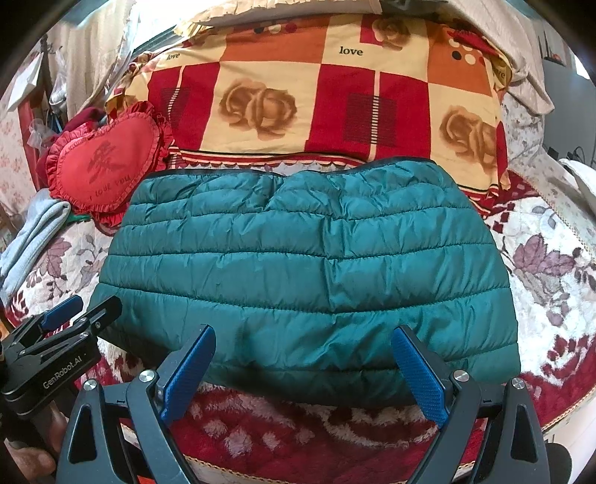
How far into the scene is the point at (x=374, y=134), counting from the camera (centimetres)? ~43.1 cm
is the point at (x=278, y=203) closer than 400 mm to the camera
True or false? true
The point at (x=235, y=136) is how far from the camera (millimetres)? ~479 mm
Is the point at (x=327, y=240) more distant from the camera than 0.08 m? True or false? true
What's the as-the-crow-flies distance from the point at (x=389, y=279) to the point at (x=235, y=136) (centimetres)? ~50.0 cm
